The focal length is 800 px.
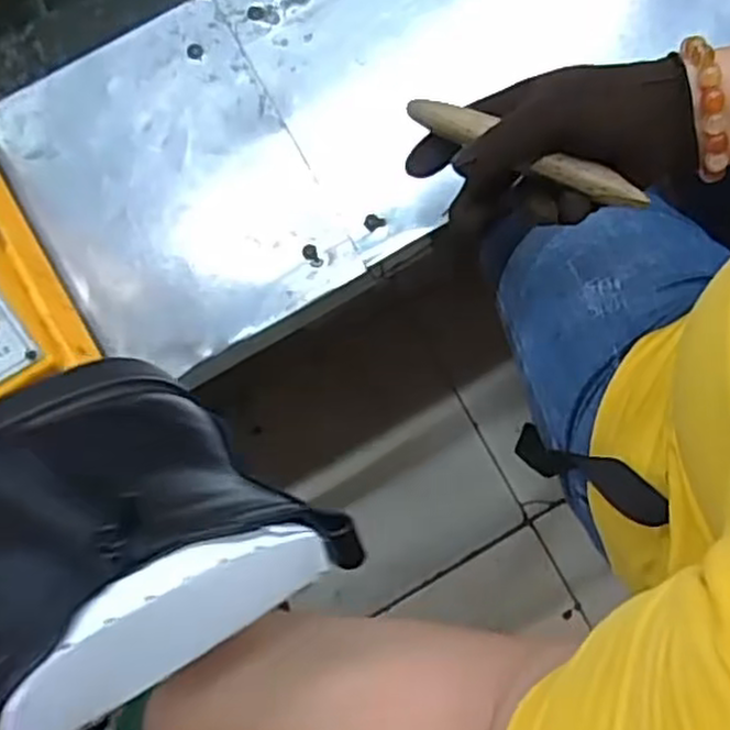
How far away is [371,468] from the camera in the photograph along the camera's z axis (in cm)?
124.8

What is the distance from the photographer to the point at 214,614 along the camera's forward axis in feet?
0.968

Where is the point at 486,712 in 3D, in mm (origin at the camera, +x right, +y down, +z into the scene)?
(52, 143, 336)

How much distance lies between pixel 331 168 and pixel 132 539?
30.8 cm

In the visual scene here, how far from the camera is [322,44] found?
543 mm

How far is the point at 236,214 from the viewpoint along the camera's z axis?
53.8cm

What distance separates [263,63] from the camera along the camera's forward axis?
54.9cm

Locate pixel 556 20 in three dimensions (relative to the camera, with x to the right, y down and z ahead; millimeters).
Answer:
(134, -241, 528)

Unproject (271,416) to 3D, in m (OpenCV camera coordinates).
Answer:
(-0.139, 0.078, 1.320)

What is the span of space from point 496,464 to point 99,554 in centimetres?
99.7

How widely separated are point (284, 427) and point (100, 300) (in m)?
0.792

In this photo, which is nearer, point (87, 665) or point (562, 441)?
point (87, 665)

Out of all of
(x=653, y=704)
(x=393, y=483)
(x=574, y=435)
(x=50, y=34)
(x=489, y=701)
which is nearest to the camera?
(x=653, y=704)

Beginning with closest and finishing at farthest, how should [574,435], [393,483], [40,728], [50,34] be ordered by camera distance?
[40,728], [574,435], [50,34], [393,483]

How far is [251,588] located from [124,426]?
4.17 inches

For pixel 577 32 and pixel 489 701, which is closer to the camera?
pixel 489 701

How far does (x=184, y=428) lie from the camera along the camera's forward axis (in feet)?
1.218

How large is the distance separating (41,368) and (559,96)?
33.0 centimetres

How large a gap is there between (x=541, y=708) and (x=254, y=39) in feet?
1.505

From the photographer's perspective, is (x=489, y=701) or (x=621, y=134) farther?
(x=621, y=134)

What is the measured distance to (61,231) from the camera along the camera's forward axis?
22.11 inches

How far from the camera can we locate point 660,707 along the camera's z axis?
0.196 m

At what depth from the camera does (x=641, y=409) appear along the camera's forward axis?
18.10 inches
